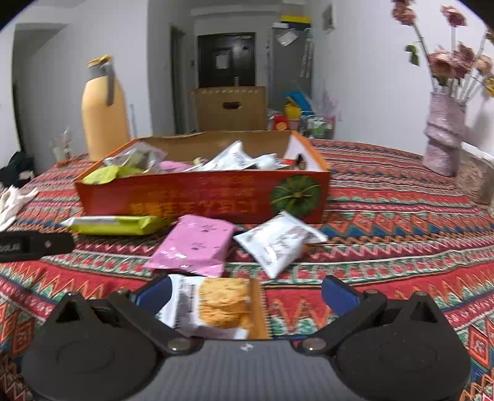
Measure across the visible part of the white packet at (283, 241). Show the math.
True size ≈ 4.8 cm
Endpoints: (268, 220), (296, 259)
Apparent size = √((296 − 268)² + (259 − 220)²) = 48 px
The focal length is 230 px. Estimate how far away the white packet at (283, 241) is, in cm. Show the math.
Depth = focal length × true size ÷ apparent size = 230 × 4.8 ÷ 48 = 23.0 cm
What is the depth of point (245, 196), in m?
0.25
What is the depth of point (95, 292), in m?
0.18
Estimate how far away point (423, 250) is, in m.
0.23
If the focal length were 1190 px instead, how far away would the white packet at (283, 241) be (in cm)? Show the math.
Depth = focal length × true size ÷ apparent size = 1190 × 4.8 ÷ 48 = 119.0 cm
